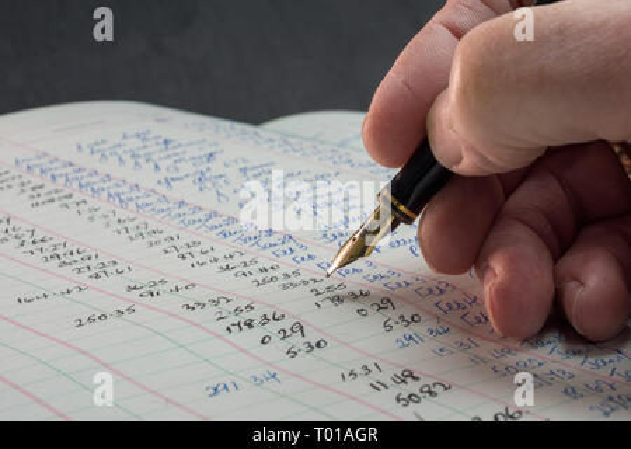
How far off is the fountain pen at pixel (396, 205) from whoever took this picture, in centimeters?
roughly 33.2 centimeters
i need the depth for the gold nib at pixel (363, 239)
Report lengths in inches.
roughly 13.5 inches
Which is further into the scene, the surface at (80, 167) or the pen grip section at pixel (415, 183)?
the surface at (80, 167)
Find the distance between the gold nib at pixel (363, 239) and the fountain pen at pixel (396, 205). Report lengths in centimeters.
roughly 1.5 centimeters
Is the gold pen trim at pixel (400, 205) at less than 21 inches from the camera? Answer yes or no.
yes
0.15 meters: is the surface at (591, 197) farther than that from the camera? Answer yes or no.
yes
